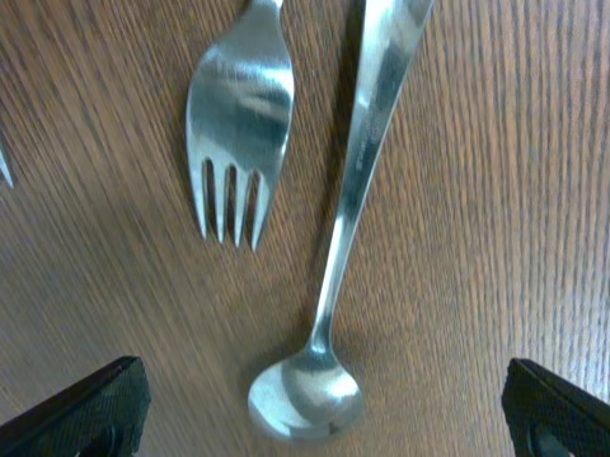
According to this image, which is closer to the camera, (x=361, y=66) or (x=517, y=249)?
(x=361, y=66)

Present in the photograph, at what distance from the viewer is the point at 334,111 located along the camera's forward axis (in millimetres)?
117

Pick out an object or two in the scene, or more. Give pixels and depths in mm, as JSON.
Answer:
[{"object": "fork", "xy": [239, 121], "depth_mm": 105}, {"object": "spoon", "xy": [337, 254], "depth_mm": 134}]

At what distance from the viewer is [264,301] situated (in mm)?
147

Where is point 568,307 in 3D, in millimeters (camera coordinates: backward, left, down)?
(-134, -89, 27)

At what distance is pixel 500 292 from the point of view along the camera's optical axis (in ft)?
0.442

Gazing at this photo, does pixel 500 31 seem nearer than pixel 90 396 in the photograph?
No

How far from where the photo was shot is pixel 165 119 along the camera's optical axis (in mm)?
124

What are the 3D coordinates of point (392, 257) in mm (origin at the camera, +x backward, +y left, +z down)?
(-134, -29, 9)

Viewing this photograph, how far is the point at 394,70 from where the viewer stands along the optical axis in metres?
0.104

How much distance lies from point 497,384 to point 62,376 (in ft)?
0.570

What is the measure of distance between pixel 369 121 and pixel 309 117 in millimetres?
18

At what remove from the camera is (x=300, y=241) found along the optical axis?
0.444 ft

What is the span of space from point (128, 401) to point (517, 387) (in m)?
0.084

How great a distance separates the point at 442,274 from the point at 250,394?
8.9cm

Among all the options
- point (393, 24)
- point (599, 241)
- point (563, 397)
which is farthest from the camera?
point (599, 241)

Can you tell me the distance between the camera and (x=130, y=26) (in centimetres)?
11.4

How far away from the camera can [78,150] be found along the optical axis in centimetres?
13.1
